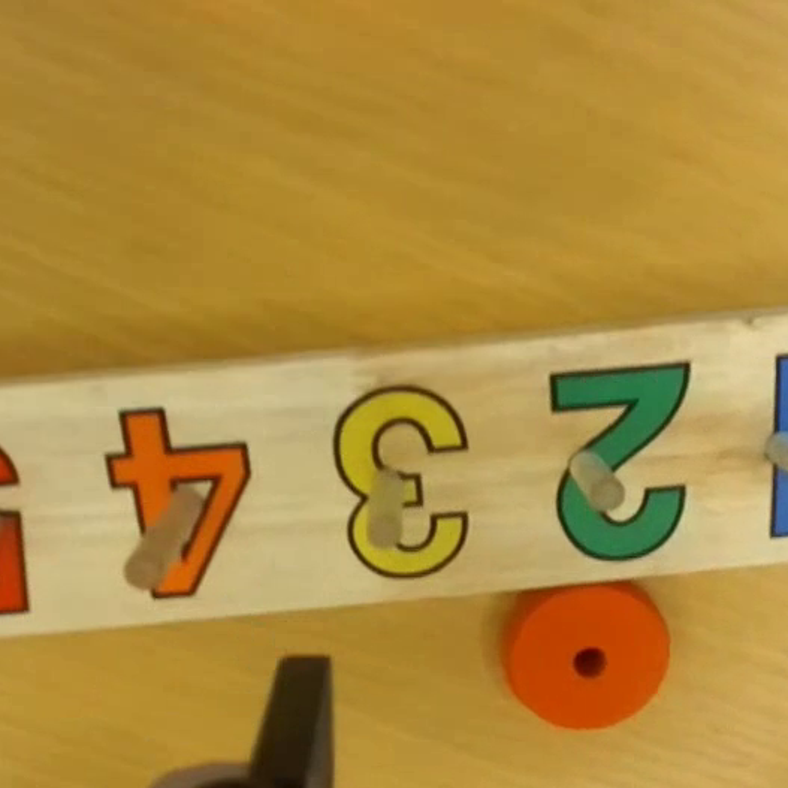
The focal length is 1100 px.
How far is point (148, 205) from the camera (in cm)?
21.5
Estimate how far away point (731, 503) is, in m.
0.228
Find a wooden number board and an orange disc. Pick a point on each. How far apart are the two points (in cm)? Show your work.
Wooden number board: pixel (269, 431), depth ≈ 21.8 cm
Orange disc: pixel (588, 637), depth ≈ 23.9 cm
Difference across the image ≈ 7.9 cm
Depth difference = 23.9 - 21.8 = 2.1 cm
Straight-line distance = √(difference across the image² + depth difference²) = √(7.9² + 2.1²) = 8.2 cm
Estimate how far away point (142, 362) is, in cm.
22.5
